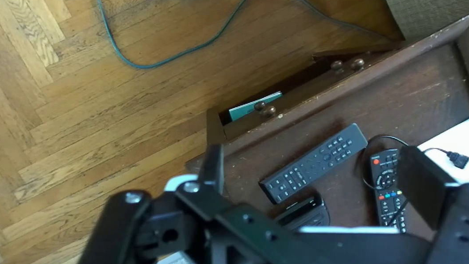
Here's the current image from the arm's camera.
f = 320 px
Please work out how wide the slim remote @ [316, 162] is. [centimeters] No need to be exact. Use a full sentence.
The slim remote @ [316, 162] measures 4 cm across.
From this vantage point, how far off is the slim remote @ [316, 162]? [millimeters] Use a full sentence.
In this image, the depth of the slim remote @ [316, 162] is roughly 513 mm.
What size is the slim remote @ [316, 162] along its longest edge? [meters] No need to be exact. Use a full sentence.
Measured along its longest side, the slim remote @ [316, 162] is about 0.18 m.
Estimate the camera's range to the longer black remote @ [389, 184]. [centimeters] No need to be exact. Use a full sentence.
From the lens, the longer black remote @ [389, 184] is about 53 cm away.
